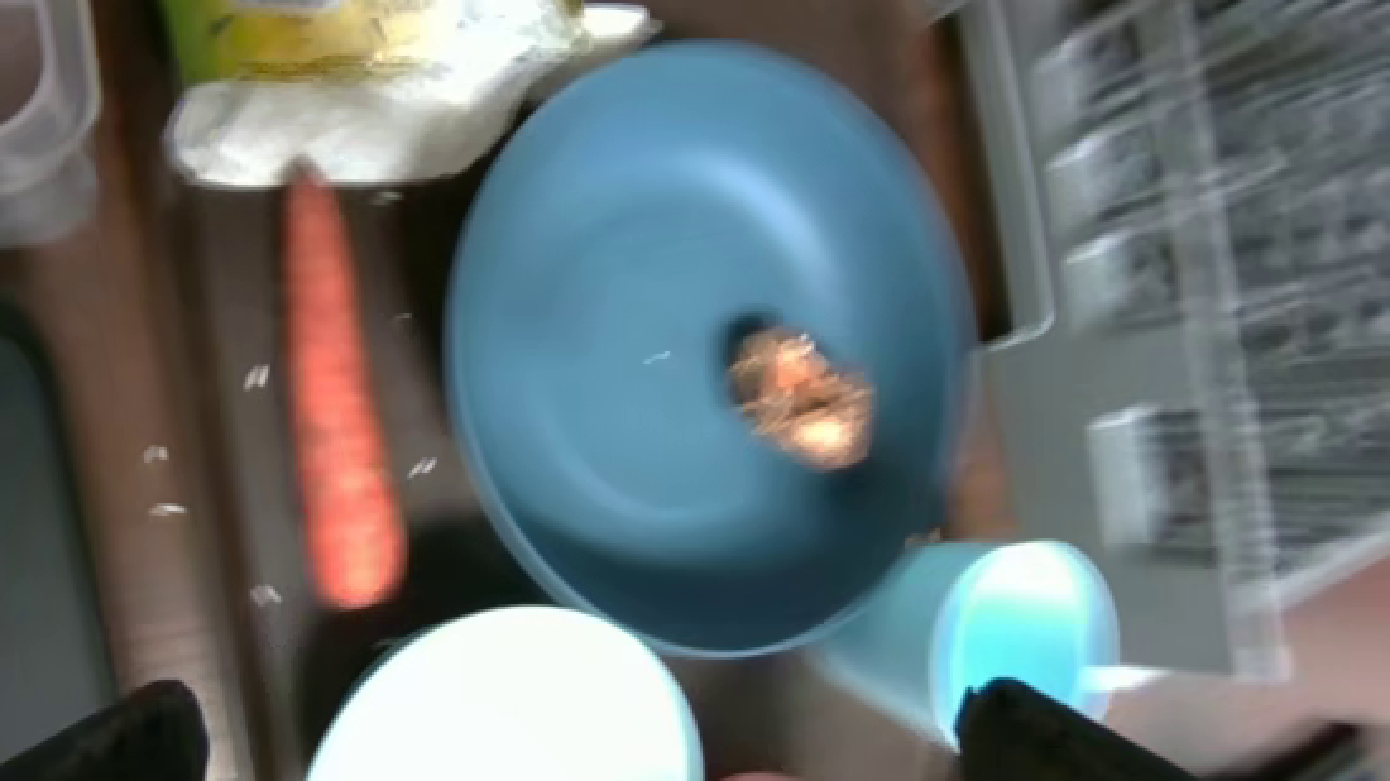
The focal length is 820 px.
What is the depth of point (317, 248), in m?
0.248
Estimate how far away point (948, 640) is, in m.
0.280
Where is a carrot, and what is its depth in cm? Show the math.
Pixel: (347, 496)
Edges: (288, 189), (367, 606)
Span in the image = √((367 - 288)² + (606 - 189)²) = 424 px
Physical span ≈ 12.9 cm
Distance = focal length · physical span / span in the image = 820 · 12.9 / 424 = 24.9 cm
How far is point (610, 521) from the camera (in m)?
0.303
